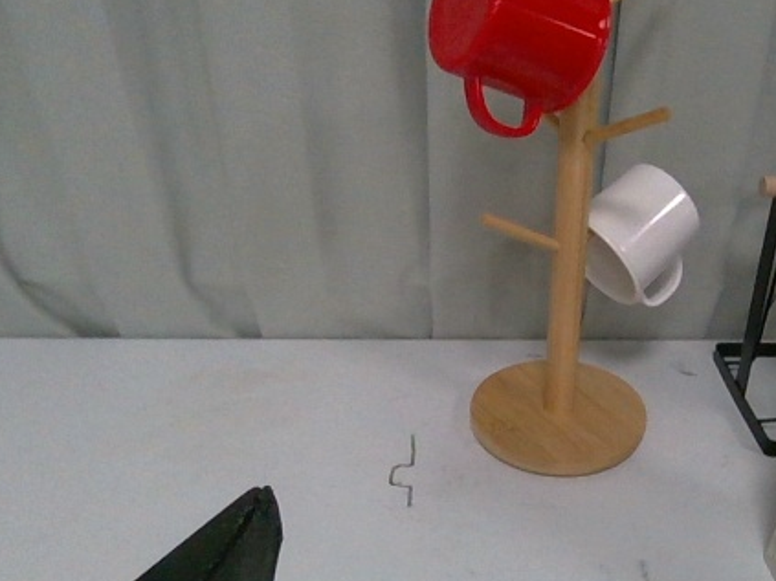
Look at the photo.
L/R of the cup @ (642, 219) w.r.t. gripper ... Right
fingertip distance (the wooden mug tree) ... 408 mm
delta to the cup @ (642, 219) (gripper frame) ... 81 mm right / 92 mm down / 352 mm forward
